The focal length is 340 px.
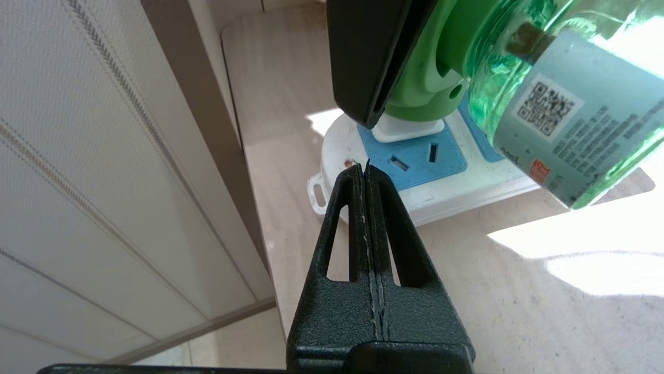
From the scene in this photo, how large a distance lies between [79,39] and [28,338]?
542mm

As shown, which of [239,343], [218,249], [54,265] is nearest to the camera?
[54,265]

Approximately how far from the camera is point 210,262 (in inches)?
25.20

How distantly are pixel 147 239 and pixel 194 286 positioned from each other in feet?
0.614

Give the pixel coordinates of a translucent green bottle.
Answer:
(550, 104)

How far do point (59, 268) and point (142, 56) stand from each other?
0.352 m

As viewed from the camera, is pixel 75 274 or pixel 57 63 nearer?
pixel 57 63

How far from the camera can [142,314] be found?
66.4 cm

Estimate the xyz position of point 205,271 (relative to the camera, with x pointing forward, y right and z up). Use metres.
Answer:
(0.653, -0.243, -0.150)

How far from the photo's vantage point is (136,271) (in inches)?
22.36

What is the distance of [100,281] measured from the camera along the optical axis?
0.547 metres

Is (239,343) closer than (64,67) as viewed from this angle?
No

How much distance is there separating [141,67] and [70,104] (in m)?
0.081

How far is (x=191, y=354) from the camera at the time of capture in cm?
81.6

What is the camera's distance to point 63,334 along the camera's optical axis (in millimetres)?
602

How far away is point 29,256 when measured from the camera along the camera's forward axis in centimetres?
45.4

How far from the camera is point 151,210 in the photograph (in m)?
0.488

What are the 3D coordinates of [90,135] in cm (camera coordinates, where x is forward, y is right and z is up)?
(37.5, -26.7, 6.3)
